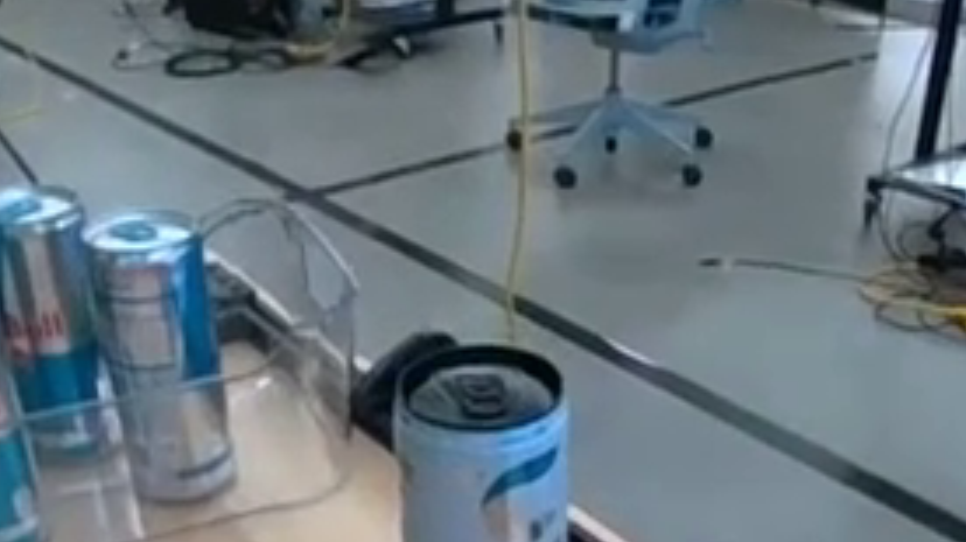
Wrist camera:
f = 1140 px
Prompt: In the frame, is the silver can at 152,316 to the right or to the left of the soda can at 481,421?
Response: left

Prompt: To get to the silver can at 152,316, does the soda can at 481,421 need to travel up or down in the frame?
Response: up

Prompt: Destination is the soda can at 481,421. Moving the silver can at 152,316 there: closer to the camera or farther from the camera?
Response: closer

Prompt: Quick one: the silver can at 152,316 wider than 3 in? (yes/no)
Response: no

